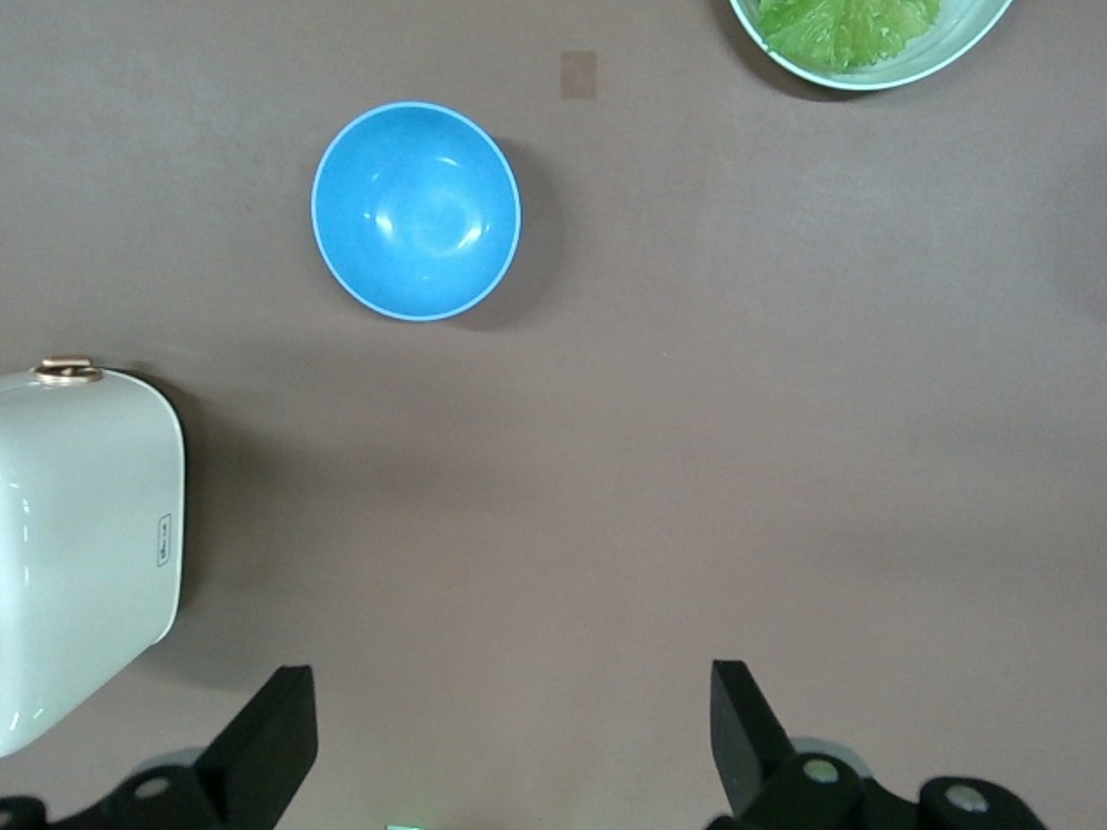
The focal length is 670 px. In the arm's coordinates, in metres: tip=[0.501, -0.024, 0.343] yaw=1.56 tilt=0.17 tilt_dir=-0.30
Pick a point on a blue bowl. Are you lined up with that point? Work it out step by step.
Blue bowl: pixel (414, 210)
Spot straight below the gripper: (567, 388)
Gap right in the image ~ -0.104 m
Gap up in the image ~ 0.131 m
Image right, in the arm's axes = (cos(yaw), sin(yaw)) = (cos(1.56), sin(1.56)) = (0.011, 1.000)
Image up, in the arm's axes = (-sin(yaw), cos(yaw)) = (-1.000, 0.011)
Move = gap right * image right + gap up * image up = -0.104 * (0.011, 1.000) + 0.131 * (-1.000, 0.011) = (-0.132, -0.103) m
Goal = tip + move = (0.501, -0.024) + (-0.132, -0.103) = (0.369, -0.127) m
Distance to move = sqrt((-0.132)**2 + (-0.103)**2) = 0.167 m
Lined up (within 0.02 m)? 0.167 >= 0.02, so no
